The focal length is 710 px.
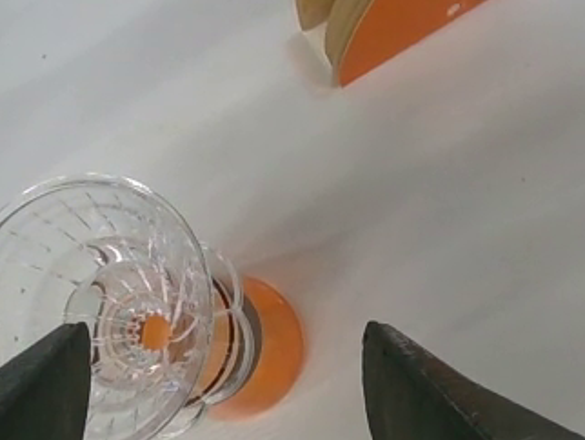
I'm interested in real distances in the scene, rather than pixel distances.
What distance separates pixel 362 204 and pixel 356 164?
0.026 m

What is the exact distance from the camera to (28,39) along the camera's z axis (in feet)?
1.742

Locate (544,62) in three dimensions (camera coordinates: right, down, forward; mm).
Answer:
(152, -95, 450)

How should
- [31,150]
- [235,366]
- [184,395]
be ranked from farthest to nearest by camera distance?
[31,150]
[235,366]
[184,395]

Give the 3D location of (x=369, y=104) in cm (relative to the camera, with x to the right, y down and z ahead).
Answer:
(4.8, -7.3, 46.5)

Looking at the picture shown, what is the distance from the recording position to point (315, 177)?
46.1cm

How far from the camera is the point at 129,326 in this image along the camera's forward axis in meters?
0.256

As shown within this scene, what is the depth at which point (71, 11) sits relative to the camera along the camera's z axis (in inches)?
20.79

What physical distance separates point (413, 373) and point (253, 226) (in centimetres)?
35.4

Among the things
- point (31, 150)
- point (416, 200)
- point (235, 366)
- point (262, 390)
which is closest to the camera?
point (235, 366)

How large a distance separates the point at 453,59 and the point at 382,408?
368mm

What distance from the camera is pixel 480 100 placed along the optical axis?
452 mm

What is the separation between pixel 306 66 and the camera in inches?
18.91

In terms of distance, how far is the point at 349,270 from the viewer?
443mm

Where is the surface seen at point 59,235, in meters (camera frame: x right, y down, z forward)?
(-0.092, 0.006, 0.272)

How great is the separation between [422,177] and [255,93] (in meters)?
0.125

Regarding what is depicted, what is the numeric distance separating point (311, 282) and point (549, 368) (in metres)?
0.145

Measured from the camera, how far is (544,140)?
43.9cm

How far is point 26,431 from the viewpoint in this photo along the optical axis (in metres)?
0.098

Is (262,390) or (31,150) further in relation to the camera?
(31,150)

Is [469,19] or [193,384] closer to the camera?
[193,384]

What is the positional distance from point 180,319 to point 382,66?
0.275 meters

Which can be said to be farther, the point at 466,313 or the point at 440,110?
the point at 440,110
